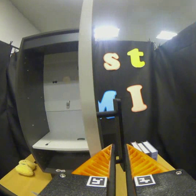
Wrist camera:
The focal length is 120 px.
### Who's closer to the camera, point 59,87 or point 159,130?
Point 59,87.

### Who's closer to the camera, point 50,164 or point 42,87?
Point 50,164.

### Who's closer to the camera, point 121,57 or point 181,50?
Point 181,50.

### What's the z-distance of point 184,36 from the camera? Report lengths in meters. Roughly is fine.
~0.66 m.

